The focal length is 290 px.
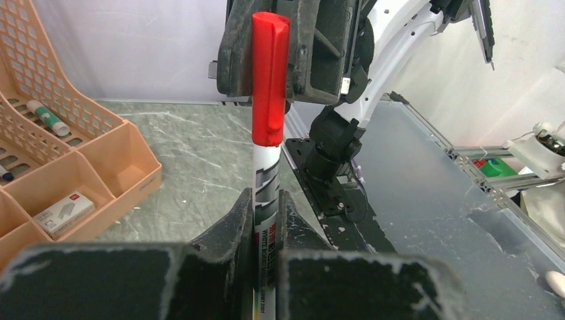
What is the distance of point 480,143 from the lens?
6.519 ft

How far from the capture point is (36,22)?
0.375 m

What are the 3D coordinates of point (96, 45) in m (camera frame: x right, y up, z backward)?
(-0.343, 0.217, -0.529)

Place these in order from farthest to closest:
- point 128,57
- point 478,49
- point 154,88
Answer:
point 478,49 → point 154,88 → point 128,57

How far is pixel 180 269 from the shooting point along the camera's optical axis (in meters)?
0.033

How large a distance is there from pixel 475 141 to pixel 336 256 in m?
2.318

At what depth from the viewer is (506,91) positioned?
5.417ft

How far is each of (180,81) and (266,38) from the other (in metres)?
0.610

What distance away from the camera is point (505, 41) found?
1347 mm

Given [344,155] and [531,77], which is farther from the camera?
[531,77]

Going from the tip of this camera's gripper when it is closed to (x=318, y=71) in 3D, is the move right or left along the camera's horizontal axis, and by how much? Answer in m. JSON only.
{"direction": "right", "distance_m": 0.024}

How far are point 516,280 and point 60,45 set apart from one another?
0.940m

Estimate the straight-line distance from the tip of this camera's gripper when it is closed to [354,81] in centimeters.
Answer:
18.7

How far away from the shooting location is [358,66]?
28.6cm

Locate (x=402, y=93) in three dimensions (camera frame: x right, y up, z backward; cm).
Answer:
(54.9, 31.2, -130.0)

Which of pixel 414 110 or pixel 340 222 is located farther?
pixel 414 110

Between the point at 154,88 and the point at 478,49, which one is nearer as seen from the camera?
the point at 154,88

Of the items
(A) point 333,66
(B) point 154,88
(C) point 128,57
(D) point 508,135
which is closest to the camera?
(A) point 333,66

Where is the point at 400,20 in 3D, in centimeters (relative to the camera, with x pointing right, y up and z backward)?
(13.2, 15.8, -31.9)

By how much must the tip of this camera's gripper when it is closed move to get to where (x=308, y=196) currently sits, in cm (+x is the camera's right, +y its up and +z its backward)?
(5.6, -4.6, -38.0)

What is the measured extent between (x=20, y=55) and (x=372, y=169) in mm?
665

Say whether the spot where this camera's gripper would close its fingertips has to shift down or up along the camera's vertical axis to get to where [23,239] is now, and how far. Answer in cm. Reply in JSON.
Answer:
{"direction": "down", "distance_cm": 6.5}

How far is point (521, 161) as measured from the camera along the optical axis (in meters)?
0.875

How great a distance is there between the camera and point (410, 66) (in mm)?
1209

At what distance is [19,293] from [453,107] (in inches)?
71.97

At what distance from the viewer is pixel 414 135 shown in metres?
0.834

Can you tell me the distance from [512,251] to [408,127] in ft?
1.328
